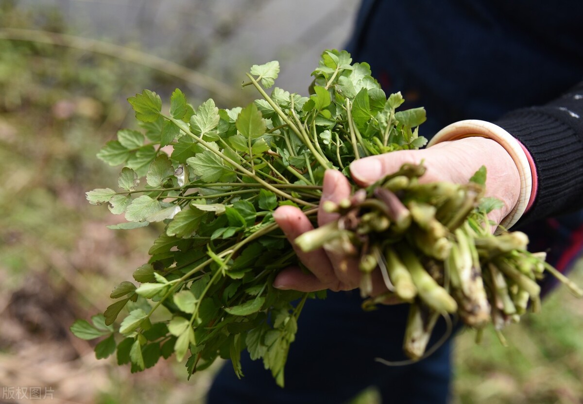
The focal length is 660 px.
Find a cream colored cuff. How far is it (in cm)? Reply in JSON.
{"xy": [504, 143], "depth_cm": 41.1}
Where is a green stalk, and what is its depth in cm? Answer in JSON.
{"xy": [234, 163], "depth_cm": 39.0}
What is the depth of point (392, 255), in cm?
34.4
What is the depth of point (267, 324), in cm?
43.1
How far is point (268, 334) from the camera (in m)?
0.42
